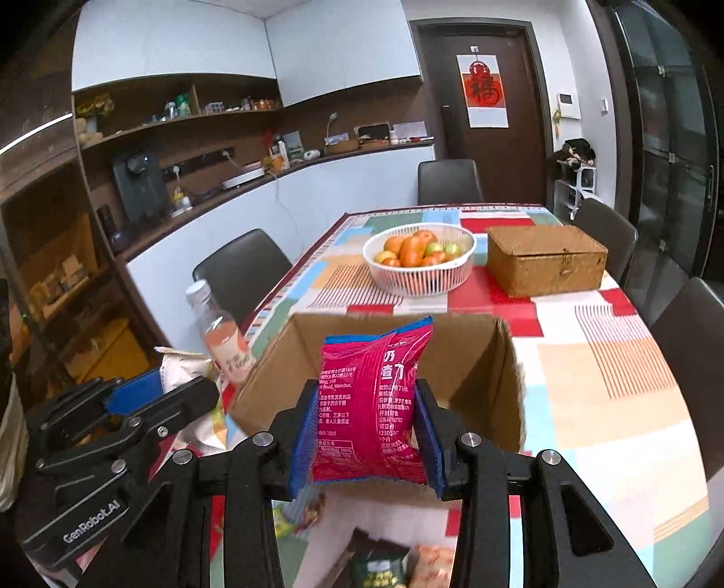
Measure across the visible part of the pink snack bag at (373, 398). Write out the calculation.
True size ~ 3.7 cm
Opposite edges: (318, 397), (414, 400)
Size in pixels = sqrt((414 - 318)**2 + (400 - 397)**2) = 96 px
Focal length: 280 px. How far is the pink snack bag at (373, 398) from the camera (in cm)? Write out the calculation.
Distance = focal length * true size / size in pixels = 280 * 3.7 / 96 = 10.8 cm
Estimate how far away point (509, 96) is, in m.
1.51
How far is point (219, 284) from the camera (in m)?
0.82
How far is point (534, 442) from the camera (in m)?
0.27
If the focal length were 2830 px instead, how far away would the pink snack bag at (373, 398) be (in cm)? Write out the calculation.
Distance = focal length * true size / size in pixels = 2830 * 3.7 / 96 = 109.1 cm
